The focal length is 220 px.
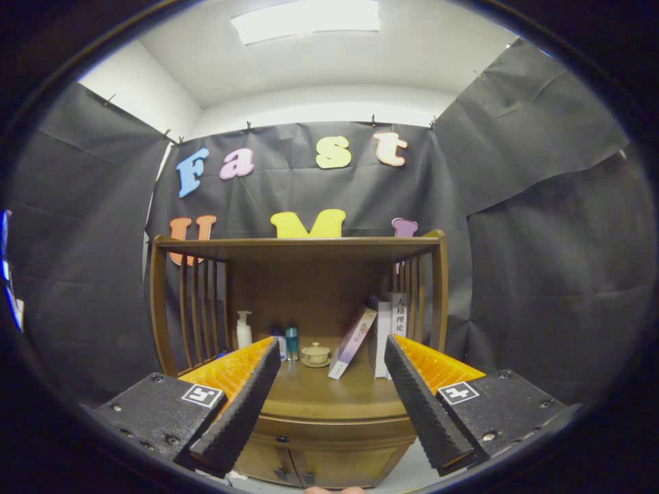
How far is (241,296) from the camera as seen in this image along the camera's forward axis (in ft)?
2.197

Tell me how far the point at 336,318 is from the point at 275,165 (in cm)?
93.9

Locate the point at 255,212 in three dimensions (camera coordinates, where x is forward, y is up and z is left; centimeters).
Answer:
(103.9, 19.7, 36.8)

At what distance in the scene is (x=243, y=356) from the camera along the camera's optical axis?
0.374 feet

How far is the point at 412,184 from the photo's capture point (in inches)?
41.03

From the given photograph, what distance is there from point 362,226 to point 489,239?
580 millimetres

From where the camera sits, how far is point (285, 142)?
1.138 m

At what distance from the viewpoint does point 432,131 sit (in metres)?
1.104

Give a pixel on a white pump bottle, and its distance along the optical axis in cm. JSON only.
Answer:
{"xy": [244, 331], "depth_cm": 57.1}

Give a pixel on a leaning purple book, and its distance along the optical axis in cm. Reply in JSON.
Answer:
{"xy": [353, 344], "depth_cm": 47.8}

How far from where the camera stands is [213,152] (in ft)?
3.750

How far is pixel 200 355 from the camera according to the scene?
45.3cm

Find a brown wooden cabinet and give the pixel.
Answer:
[330, 432]

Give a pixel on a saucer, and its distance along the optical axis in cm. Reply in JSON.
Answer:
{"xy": [316, 366], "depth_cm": 54.0}

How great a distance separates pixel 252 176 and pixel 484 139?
117.2 cm

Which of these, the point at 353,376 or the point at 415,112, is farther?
the point at 415,112

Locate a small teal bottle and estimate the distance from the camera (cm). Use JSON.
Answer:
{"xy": [292, 344], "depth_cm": 59.9}

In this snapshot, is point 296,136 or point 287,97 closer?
point 296,136

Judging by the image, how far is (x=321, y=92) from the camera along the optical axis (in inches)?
63.63

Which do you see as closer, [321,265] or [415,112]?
[321,265]

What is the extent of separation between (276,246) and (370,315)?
0.968ft

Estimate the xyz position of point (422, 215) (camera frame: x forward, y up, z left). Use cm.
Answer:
(101.7, 17.8, -45.9)
